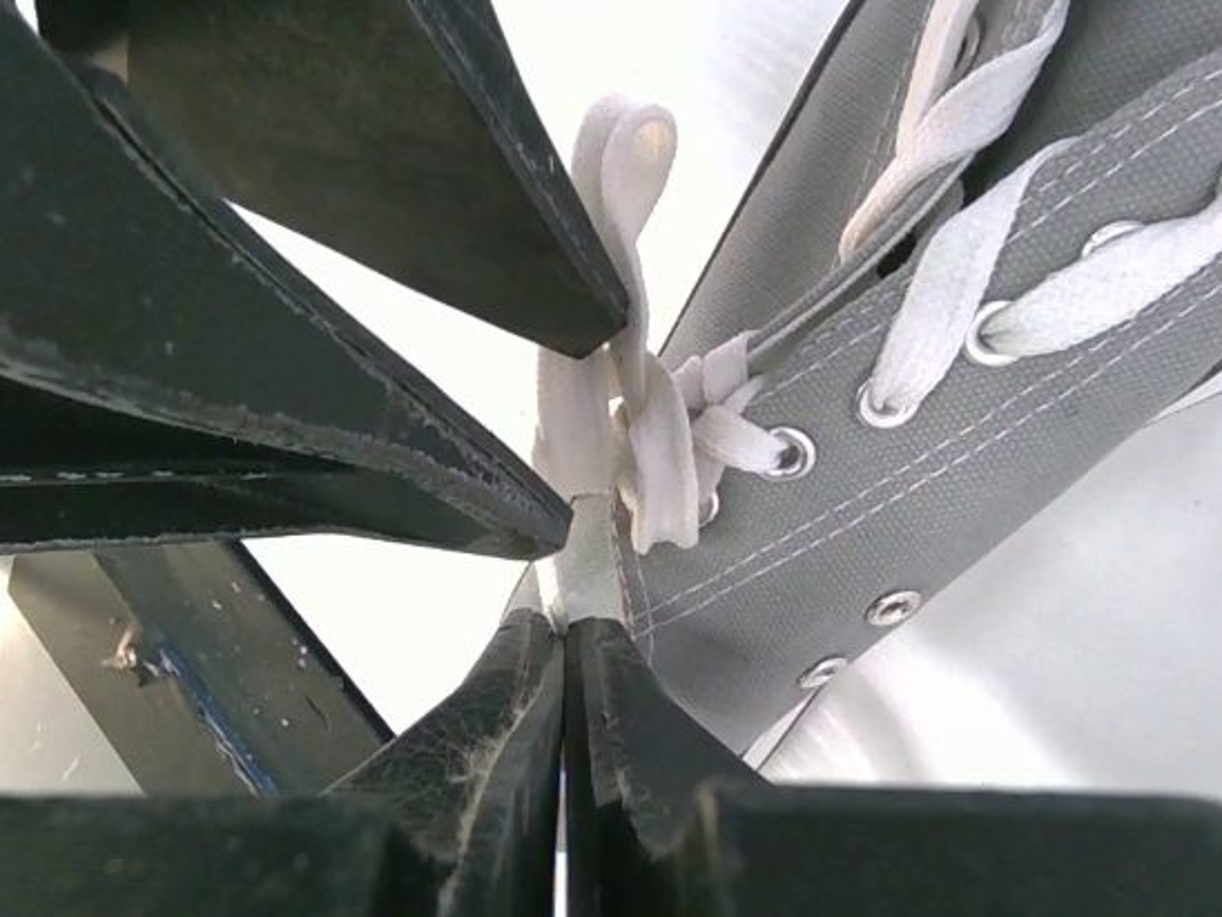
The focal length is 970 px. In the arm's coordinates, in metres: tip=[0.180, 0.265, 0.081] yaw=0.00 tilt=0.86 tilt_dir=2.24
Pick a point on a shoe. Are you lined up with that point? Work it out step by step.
Shoe: pixel (1104, 181)
Where the gripper would land if it went straight down: (769, 534)
Gap right in the image: about 0.064 m
Gap up in the image: about 0.065 m
Image right, in the arm's axes = (cos(yaw), sin(yaw)) = (cos(0.00), sin(0.00)) = (1.000, 0.000)
Image up, in the arm's axes = (-sin(yaw), cos(yaw)) = (0.000, 1.000)
Move = gap right * image right + gap up * image up = 0.064 * (1.000, 0.000) + 0.065 * (0.000, 1.000) = (0.064, 0.065) m
Target = tip + move = (0.180, 0.265) + (0.064, 0.065) = (0.244, 0.330) m
Distance to move = sqrt(0.064^2 + 0.065^2) = 0.091 m
Lined up (within 0.02 m)? 0.091 >= 0.02, so no
